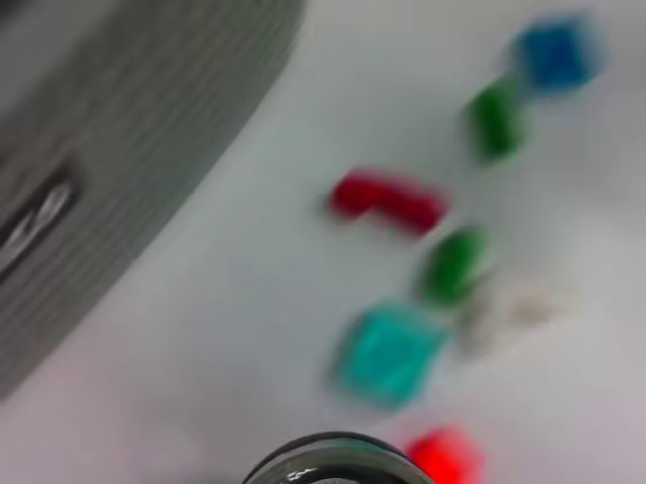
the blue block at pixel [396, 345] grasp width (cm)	3.3
